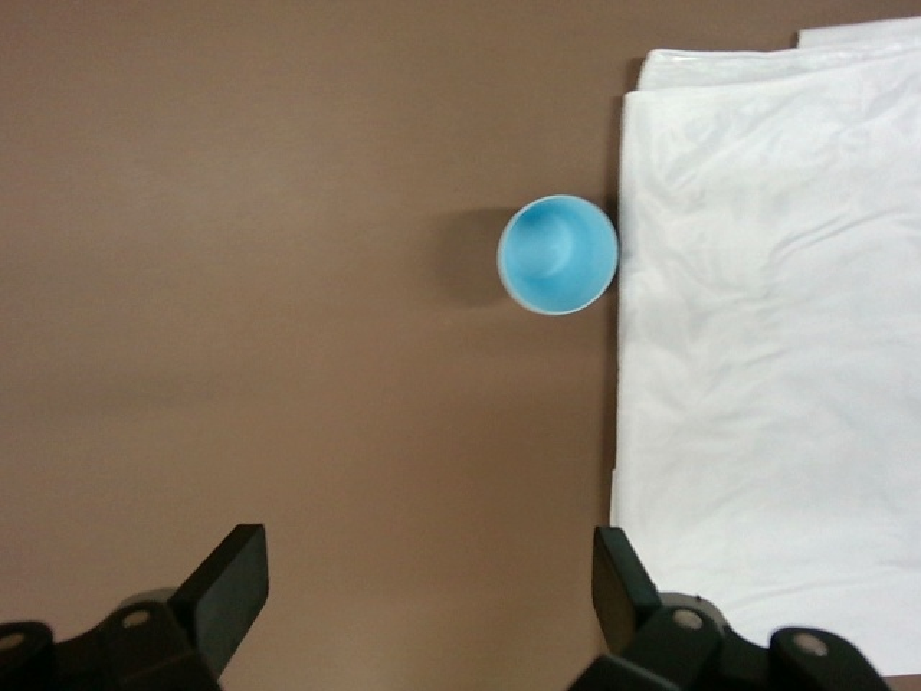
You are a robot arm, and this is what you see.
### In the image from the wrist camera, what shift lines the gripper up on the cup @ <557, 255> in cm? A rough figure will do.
right by 8 centimeters and up by 11 centimeters

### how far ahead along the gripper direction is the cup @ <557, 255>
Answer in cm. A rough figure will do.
roughly 28 centimeters

